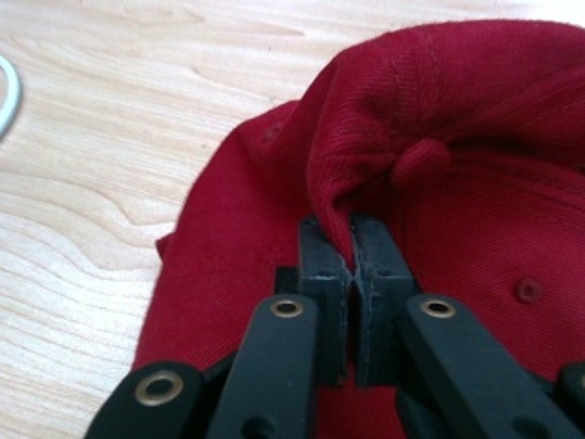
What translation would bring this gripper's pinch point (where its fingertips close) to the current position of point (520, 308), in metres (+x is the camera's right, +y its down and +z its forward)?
(0.055, 0.020, 0.003)

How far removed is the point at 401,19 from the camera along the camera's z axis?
0.26 meters

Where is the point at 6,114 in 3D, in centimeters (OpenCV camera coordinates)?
(-16.3, -6.0, 22.9)

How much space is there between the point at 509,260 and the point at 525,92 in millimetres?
50

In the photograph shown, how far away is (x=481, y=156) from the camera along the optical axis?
4.88 inches

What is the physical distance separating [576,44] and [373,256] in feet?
0.24

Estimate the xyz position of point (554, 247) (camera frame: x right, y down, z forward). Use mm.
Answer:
(79, 9, 117)

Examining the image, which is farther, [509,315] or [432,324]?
[509,315]

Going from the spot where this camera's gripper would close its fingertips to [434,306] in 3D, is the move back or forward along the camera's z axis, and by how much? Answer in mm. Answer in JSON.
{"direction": "back", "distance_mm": 40}

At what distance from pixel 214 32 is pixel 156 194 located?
0.13m

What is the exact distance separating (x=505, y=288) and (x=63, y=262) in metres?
0.18

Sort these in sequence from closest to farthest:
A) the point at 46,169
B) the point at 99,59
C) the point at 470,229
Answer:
the point at 470,229 < the point at 46,169 < the point at 99,59

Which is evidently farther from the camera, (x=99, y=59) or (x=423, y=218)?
(x=99, y=59)

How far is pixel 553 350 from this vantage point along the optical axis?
0.10 metres

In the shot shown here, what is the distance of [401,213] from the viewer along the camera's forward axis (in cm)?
13.1

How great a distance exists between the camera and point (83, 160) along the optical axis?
0.691 feet

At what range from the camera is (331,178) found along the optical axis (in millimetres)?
97

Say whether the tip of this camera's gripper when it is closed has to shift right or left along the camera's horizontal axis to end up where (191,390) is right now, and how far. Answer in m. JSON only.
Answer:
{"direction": "left", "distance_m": 0.026}

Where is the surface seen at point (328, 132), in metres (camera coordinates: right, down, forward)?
(0.009, -0.022, 0.099)

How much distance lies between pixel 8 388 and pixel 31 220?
0.253 feet

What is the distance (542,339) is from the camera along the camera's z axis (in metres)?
0.11

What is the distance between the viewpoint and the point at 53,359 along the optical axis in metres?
0.16

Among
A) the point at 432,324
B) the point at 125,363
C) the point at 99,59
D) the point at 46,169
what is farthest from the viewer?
the point at 99,59

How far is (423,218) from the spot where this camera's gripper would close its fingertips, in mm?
38

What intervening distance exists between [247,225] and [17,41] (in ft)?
0.80

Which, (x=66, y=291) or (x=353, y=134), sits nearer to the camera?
(x=353, y=134)

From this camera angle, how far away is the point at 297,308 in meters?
0.07
